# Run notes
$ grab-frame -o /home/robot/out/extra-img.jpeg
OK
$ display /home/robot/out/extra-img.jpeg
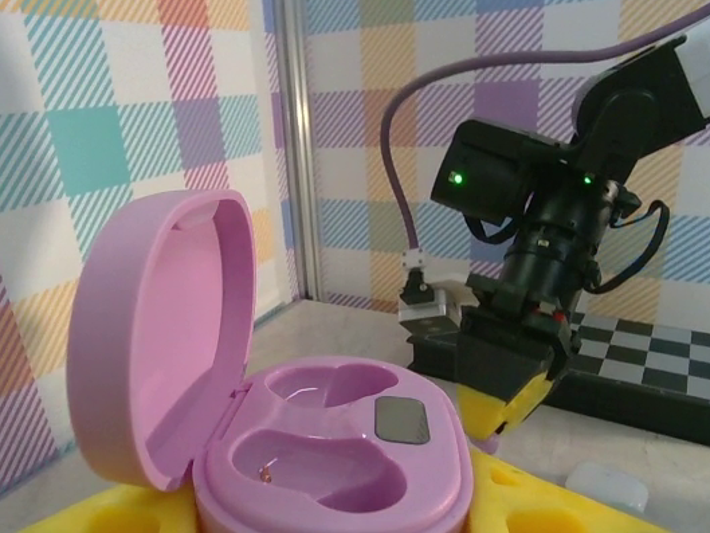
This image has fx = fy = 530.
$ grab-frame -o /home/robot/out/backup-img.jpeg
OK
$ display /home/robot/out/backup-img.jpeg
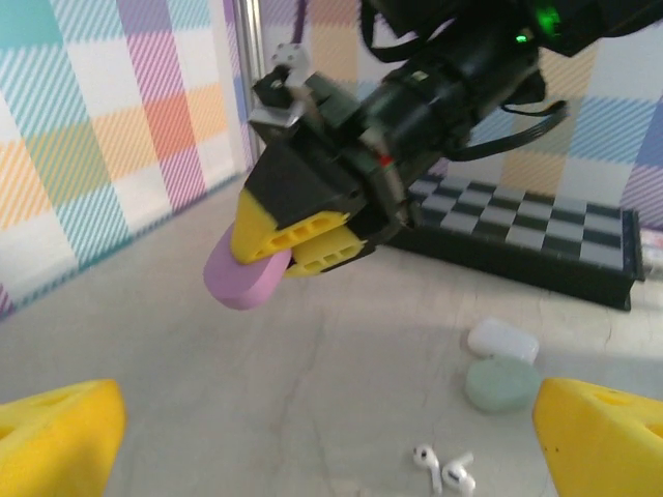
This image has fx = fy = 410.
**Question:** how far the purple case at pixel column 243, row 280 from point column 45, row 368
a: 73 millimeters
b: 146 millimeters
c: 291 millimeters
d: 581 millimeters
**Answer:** c

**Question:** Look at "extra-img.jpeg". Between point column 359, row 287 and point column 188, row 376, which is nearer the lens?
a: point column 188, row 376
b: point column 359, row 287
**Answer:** a

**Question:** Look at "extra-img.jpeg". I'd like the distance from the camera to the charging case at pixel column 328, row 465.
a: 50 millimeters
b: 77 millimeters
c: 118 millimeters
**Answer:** b

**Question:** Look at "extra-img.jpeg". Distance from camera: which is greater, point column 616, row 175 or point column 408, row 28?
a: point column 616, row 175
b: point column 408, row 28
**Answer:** b

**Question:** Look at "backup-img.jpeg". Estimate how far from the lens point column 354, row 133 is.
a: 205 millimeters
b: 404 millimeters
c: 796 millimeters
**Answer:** a

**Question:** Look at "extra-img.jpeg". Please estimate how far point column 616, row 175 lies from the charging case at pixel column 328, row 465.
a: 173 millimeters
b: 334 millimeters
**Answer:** b

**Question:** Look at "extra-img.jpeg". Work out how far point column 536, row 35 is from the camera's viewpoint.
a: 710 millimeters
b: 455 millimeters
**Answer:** a

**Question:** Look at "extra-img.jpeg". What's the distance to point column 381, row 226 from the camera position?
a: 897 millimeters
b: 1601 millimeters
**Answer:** a

